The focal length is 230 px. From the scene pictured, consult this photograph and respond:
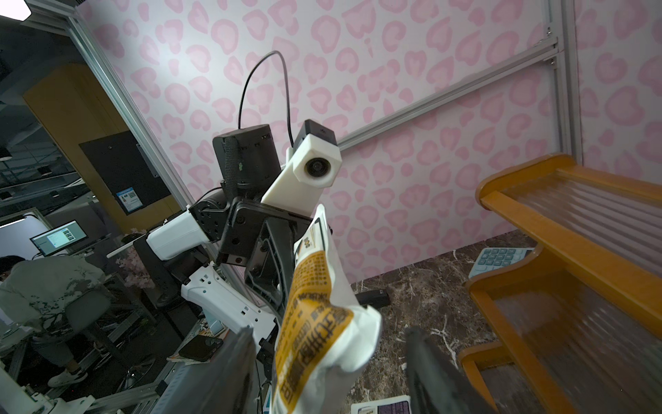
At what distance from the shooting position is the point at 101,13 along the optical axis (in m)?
0.584

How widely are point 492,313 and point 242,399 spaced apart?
33.4 centimetres

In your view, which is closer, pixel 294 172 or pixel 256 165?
pixel 294 172

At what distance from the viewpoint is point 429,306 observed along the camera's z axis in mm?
546

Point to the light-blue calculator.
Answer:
(502,259)

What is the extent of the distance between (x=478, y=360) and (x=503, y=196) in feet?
0.914

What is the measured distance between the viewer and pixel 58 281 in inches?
72.38

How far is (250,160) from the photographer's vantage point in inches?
9.56

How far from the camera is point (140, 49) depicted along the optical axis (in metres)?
0.605

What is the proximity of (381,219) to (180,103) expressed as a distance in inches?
25.75

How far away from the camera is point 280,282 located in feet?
0.552

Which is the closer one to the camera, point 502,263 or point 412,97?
point 502,263

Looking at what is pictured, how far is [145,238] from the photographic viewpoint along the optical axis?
0.406 m

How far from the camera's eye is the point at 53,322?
1.901 metres

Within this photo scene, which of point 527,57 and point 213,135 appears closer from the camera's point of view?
point 527,57

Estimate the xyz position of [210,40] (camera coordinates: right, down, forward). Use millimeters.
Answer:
(-300, -395, 586)

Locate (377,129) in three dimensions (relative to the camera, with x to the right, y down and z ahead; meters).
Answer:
(0.125, -0.186, 0.591)

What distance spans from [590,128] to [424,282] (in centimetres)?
50.1
